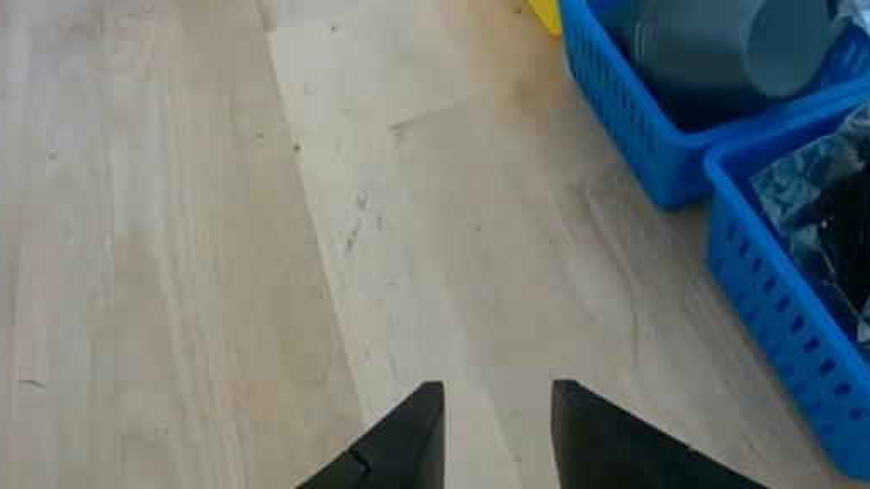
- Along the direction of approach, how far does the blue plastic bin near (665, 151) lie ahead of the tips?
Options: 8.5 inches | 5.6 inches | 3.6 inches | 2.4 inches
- 3.6 inches
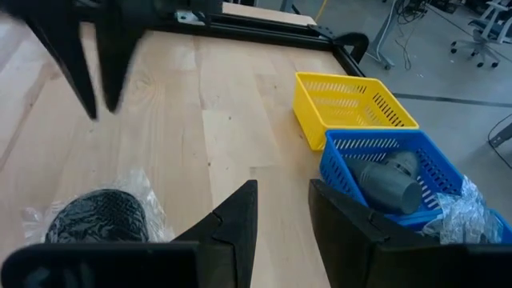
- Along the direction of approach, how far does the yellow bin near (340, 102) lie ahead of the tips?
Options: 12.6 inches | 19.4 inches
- 12.6 inches
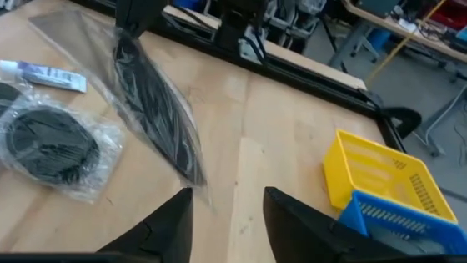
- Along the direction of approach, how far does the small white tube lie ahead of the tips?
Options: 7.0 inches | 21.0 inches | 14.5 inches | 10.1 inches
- 10.1 inches
